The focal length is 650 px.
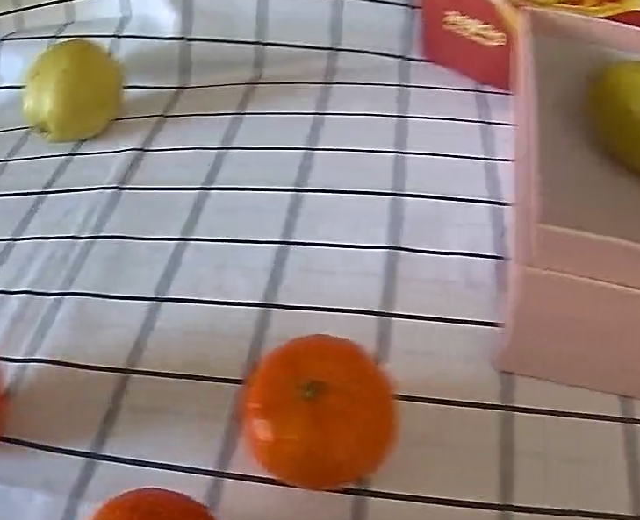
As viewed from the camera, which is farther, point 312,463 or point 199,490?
point 199,490

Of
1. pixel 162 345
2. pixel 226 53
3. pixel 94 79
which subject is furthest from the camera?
pixel 226 53

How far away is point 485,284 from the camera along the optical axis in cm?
26.6

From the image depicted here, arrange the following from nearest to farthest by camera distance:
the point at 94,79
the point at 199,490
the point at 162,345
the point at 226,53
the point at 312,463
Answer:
the point at 312,463
the point at 199,490
the point at 162,345
the point at 94,79
the point at 226,53

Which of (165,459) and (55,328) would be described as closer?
(165,459)

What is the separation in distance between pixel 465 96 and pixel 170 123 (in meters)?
0.176

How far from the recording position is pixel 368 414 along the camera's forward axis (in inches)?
7.17

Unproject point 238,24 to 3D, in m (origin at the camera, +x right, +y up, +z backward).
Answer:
(-0.047, 0.153, -0.404)

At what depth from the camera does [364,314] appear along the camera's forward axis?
0.841 ft

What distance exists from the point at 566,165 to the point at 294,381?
203mm

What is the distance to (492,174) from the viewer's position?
1.062ft

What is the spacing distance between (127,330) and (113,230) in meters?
0.070

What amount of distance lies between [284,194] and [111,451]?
6.05 inches

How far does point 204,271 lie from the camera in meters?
0.280

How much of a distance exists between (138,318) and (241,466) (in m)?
0.086

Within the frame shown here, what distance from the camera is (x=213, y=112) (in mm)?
385

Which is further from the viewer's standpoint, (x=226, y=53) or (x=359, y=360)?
(x=226, y=53)

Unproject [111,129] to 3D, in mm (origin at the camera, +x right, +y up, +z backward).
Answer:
(-124, 84, -384)

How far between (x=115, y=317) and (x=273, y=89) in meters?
0.199

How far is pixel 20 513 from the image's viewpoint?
0.640ft

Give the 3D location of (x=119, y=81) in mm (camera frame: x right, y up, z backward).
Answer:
(-113, 109, -368)

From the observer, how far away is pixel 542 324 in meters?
0.211

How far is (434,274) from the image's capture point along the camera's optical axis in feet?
0.890
